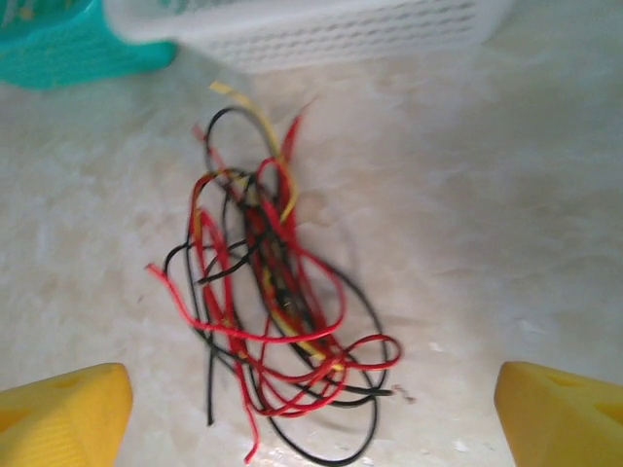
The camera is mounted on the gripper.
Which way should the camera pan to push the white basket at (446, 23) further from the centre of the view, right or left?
Left

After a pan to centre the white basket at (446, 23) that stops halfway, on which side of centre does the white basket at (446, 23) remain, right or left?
Right

